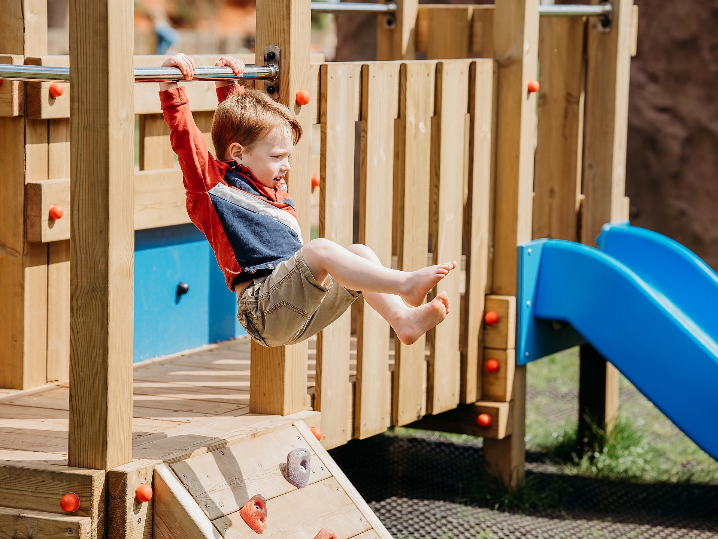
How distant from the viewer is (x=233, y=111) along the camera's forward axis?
6.47 m

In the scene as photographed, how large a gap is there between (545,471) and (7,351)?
3790 millimetres

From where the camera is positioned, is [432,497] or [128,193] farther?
[432,497]

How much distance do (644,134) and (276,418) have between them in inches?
542

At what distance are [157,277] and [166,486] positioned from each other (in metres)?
3.37

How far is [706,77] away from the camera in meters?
20.2

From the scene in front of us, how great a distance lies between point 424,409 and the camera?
9.34m

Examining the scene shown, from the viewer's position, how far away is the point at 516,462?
10.3m

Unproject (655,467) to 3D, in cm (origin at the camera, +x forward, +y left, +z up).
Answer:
(1142, -141, -94)

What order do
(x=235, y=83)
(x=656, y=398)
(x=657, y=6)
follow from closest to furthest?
(x=235, y=83)
(x=656, y=398)
(x=657, y=6)

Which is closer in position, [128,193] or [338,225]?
[128,193]

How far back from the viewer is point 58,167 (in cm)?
838

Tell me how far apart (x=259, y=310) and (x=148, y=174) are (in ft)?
8.87

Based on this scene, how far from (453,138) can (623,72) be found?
7.09 feet

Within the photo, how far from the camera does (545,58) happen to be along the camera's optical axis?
1132 cm

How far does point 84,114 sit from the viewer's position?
5805 millimetres

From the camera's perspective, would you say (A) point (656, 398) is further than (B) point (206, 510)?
Yes

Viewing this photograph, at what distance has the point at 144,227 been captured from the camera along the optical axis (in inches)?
357

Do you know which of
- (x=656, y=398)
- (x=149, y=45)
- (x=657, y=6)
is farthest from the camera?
(x=149, y=45)

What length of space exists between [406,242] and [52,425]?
2111mm

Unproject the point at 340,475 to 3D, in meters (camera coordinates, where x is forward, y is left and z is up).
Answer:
(7.17, 0.06, -0.61)

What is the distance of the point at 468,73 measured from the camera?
9339mm

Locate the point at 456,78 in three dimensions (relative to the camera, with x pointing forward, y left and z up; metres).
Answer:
(9.17, -0.37, 0.73)
